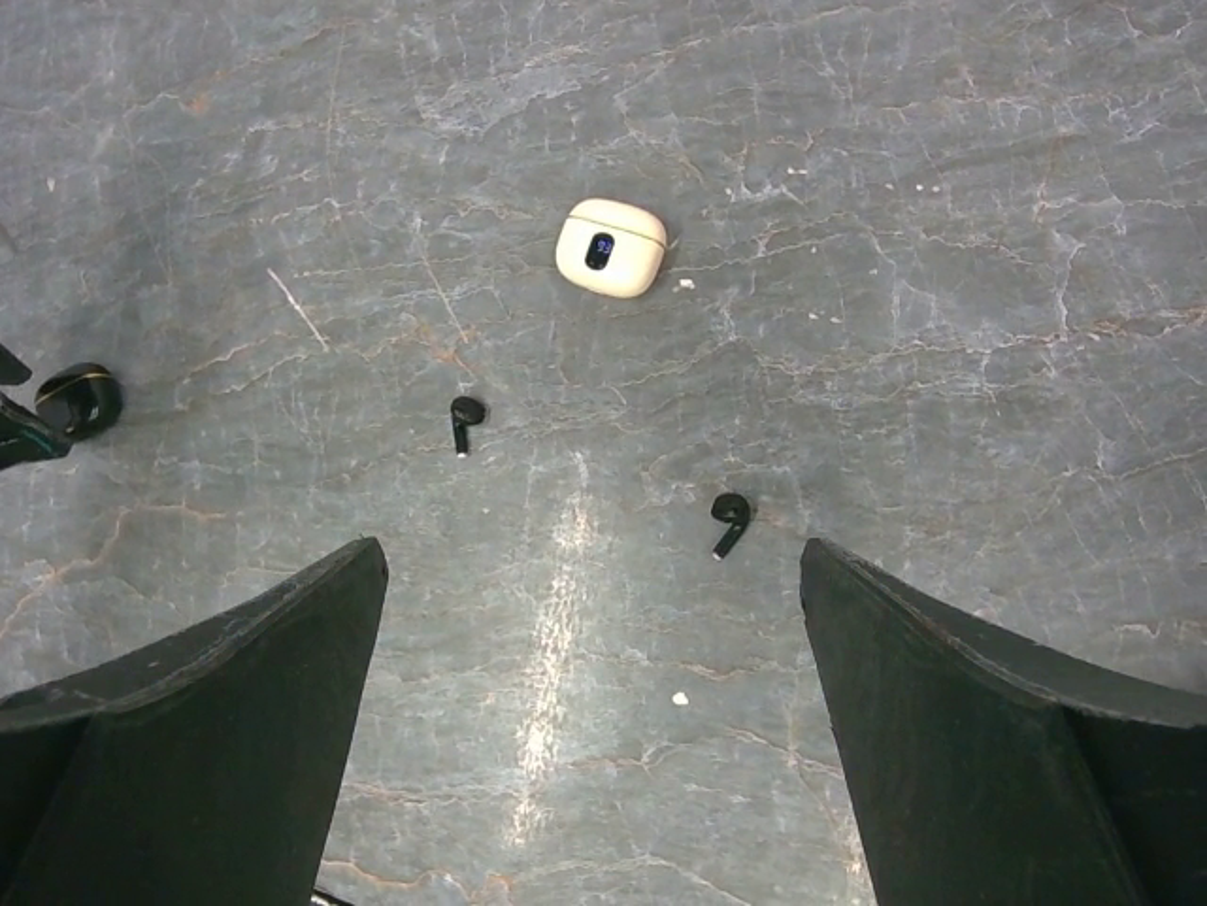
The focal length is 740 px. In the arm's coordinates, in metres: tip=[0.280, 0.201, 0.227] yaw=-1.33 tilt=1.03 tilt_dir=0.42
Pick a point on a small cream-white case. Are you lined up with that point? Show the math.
Small cream-white case: pixel (623, 272)
Where the gripper would land if lowered straight down: (721, 558)
Error right in the image ≈ -0.040 m
Error up in the image ≈ 0.138 m
Image right, in the arm's axes = (cos(yaw), sin(yaw)) = (cos(-1.33), sin(-1.33)) = (0.238, -0.971)
Image up, in the arm's axes = (-sin(yaw), cos(yaw)) = (0.971, 0.238)
Move = error right × image right + error up × image up = -0.040 × (0.238, -0.971) + 0.138 × (0.971, 0.238) = (0.124, 0.072) m
Target = tip + move = (0.280, 0.201) + (0.124, 0.072) = (0.404, 0.273) m
Length of the move = √(0.124² + 0.072²) = 0.143 m
Lined up (within 0.02 m)? 0.143 ≥ 0.02, so no
